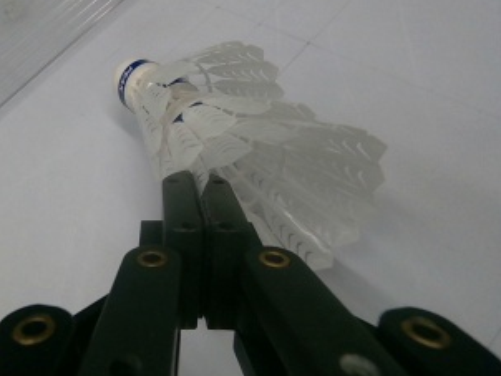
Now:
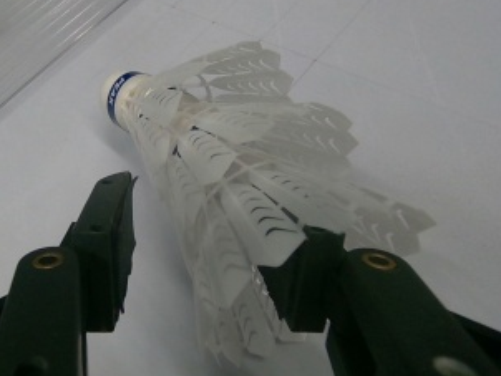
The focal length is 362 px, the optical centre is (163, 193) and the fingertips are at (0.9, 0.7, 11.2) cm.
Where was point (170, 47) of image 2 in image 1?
[177, 30]
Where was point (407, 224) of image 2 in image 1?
[365, 183]
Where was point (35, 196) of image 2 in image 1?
[55, 164]
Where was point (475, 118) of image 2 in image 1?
[449, 96]
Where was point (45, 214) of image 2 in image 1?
[63, 179]
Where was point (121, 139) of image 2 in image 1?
[130, 120]
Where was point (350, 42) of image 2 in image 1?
[343, 26]
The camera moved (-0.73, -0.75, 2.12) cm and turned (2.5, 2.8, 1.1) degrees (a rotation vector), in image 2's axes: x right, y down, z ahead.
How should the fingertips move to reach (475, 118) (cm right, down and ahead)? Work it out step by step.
Same point in image 1: (449, 96)
Lens distortion: small
With the camera's turn undone = (449, 96) rotated by (-2.5, -2.8, -1.1) degrees = (417, 111)
Parallax in x = 417 − 475 = -58 px
Pixels from centre = 417 − 163 = 254 px
Depth = (focal length × move right − pixels from centre × move ahead) ÷ parallax = (362 × (-0.73) − 254 × 2.12) ÷ (-58) = (-264.26 − 538.48) ÷ (-58) = -802.74 ÷ (-58) = 13.8 cm
Right of the camera = (x − centre x) × depth ÷ focal length = (475 − 163) × 13.8 ÷ 362 = 11.9 cm
Down from the camera = (y − centre y) × depth ÷ focal length = (118 − 193) × 13.8 ÷ 362 = -2.9 cm
From the fingertips = (right, down, depth) − fingertips = (11.9, -2.9, 13.8) − (0.9, 0.7, 11.2) = (11.0, -3.6, 2.6) cm
Would the fingertips close on that exact spot? no
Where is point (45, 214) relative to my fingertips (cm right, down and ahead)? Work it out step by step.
Same point in image 1: (63, 179)
Lens distortion: small
With the camera's turn undone = (63, 179) rotated by (-2.5, -2.8, -1.1) degrees = (44, 197)
Parallax in y = 197 − 214 = -17 px
Pixels from centre = 197 − 193 = 4 px
Depth = (focal length × move down − pixels from centre × move ahead) ÷ parallax = (362 × (-0.75) − 4 × 2.12) ÷ (-17) = (-271.5 − 8.48) ÷ (-17) = -279.98 ÷ (-17) = 16.5 cm
Right of the camera = (x − centre x) × depth ÷ focal length = (45 − 163) × 16.5 ÷ 362 = -5.4 cm
Down from the camera = (y − centre y) × depth ÷ focal length = (214 − 193) × 16.5 ÷ 362 = 1.0 cm
From the fingertips = (right, down, depth) − fingertips = (-5.4, 1.0, 16.5) − (0.9, 0.7, 11.2) = (-6.3, 0.3, 5.3) cm
Would the fingertips close on that exact spot? no
